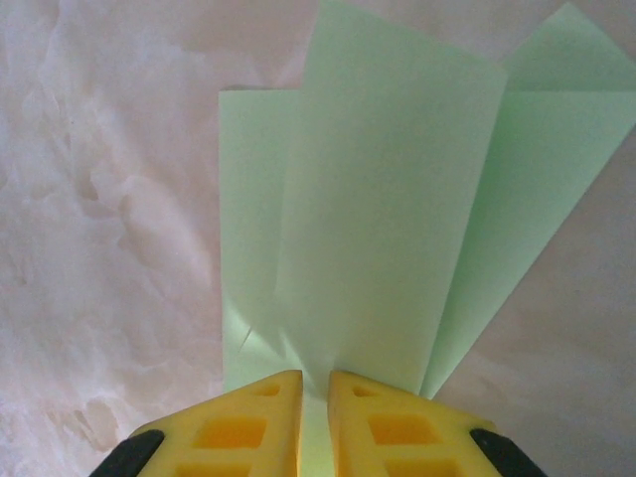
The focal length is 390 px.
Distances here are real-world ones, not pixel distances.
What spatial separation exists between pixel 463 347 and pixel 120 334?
12.3 cm

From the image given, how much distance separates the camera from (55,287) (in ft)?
0.541

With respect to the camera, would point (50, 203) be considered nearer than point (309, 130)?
No

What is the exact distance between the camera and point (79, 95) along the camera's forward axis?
0.123m

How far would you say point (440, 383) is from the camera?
0.254ft

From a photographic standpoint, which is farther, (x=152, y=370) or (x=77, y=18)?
(x=152, y=370)

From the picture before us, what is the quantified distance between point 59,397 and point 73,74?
6.16 inches

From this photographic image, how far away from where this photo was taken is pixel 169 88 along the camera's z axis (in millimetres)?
100

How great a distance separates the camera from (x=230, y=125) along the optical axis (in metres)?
0.091

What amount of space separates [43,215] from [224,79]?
11.4 cm

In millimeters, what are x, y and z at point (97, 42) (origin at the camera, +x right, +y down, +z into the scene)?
(-64, -58, 112)

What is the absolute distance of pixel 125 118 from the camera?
113 millimetres

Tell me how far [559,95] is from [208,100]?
7.3cm

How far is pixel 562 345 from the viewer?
0.210ft

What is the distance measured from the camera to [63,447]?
0.672ft

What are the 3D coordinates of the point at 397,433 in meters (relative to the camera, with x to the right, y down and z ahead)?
(0.015, 0.035, 0.072)

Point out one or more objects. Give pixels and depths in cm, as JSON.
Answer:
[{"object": "plane", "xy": [388, 219], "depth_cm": 7.4}]
